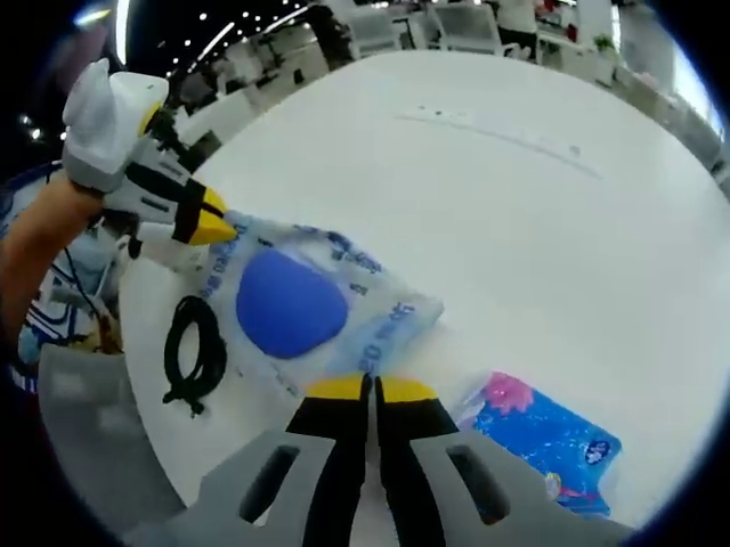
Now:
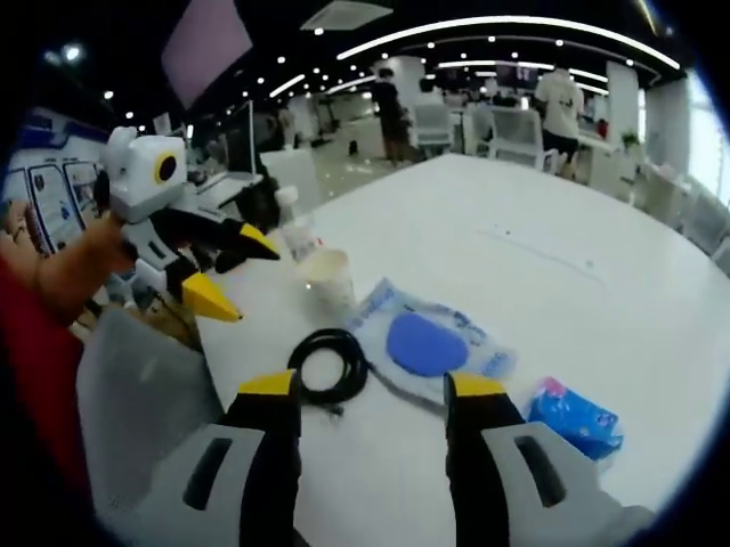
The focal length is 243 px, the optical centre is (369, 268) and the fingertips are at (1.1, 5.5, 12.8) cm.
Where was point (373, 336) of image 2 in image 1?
[226, 298]
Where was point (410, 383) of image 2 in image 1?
[257, 368]
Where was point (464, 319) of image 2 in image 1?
[343, 242]
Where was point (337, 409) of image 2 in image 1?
[197, 406]
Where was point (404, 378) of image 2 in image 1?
[251, 362]
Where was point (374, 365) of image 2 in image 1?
[226, 343]
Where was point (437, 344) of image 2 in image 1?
[301, 299]
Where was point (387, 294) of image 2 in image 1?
[237, 232]
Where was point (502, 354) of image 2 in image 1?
[409, 308]
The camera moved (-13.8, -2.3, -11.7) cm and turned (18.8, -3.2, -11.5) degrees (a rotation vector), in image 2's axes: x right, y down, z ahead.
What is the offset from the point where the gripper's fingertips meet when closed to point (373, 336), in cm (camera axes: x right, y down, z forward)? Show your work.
In image 1: (226, 298)
Lens distortion: too large to triangulate
Estimated depth ≈ 30.6 cm
Right of the camera ≈ 0.5 cm
Down from the camera ≈ 8.8 cm
Offset = (right, down, depth) - fingertips = (0.5, 8.8, 30.6) - (1.1, 5.5, 12.8) = (-0.6, 3.3, 17.8) cm
If I closed now, would that point be between the fingertips? no
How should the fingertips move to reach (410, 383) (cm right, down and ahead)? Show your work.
In image 1: (257, 368)
Lens distortion: too large to triangulate
Estimated depth ≈ 24.0 cm
Right of the camera ≈ 4.4 cm
Down from the camera ≈ 12.4 cm
Offset = (right, down, depth) - fingertips = (4.4, 12.4, 24.0) - (1.1, 5.5, 12.8) = (3.3, 6.9, 11.2) cm
If I closed now, would that point be between the fingertips? no
